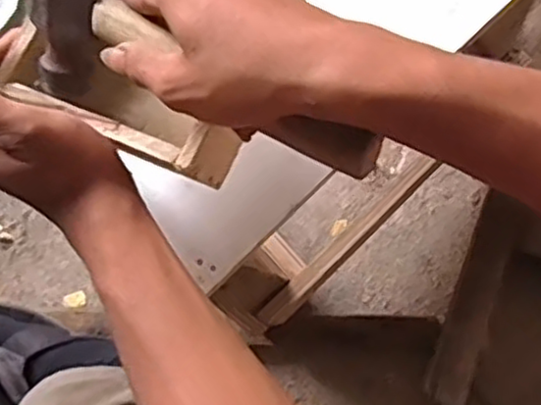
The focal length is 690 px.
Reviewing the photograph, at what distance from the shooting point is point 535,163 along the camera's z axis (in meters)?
0.285

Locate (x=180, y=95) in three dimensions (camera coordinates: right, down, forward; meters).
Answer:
(-0.039, -0.049, 0.313)

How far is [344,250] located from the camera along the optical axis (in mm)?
670

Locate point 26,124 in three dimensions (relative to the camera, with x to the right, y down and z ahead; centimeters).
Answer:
(-12.5, -4.3, 37.6)

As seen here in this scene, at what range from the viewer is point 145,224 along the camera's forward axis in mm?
397

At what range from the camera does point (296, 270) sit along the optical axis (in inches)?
27.57

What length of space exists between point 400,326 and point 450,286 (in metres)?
0.070

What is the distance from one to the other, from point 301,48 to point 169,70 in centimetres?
6.6

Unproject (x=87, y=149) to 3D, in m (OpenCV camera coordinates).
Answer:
(-0.098, -0.031, 0.396)

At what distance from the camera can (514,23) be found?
1.908ft

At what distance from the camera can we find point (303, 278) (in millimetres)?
673

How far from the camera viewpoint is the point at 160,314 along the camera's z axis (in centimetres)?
36.4

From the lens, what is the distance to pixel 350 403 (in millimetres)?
761

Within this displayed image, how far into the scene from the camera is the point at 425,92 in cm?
27.5
